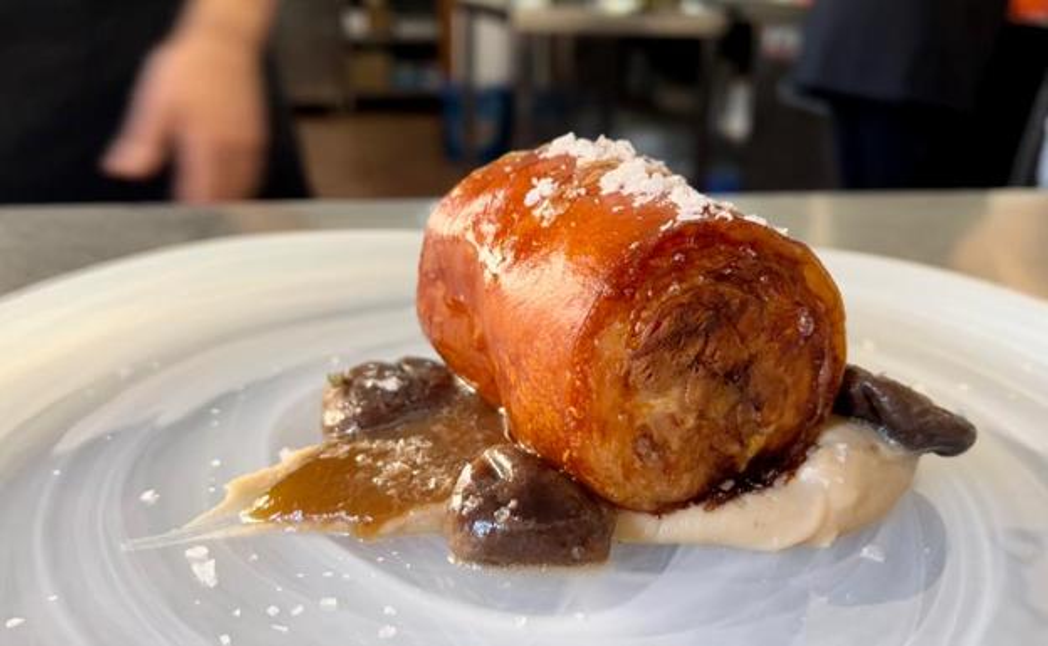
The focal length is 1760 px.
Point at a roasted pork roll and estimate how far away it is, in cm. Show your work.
Pixel: (632, 323)
Endpoints: (430, 218), (823, 416)
Span in the image = sqrt((823 - 430)**2 + (416 - 218)**2) = 440 px
Real span ~ 7.9 cm
Depth = focal length * real span / span in the image = 1760 * 7.9 / 440 = 31.6 cm
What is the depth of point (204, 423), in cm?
35.5
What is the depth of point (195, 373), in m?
0.377
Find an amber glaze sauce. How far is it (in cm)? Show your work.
Pixel: (387, 468)
Endpoints: (249, 519), (501, 418)
Span in the image = sqrt((501 - 249)**2 + (519 - 418)**2) = 271 px
Real span ~ 5.2 cm
Depth = focal length * real span / span in the image = 1760 * 5.2 / 271 = 33.8 cm
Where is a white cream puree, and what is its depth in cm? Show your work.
Pixel: (744, 519)
Endpoints: (185, 529), (906, 489)
Span in the image = sqrt((906 - 185)**2 + (529 - 489)**2) = 722 px
Real span ~ 13.1 cm
Depth = focal length * real span / span in the image = 1760 * 13.1 / 722 = 31.9 cm
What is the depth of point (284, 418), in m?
0.361
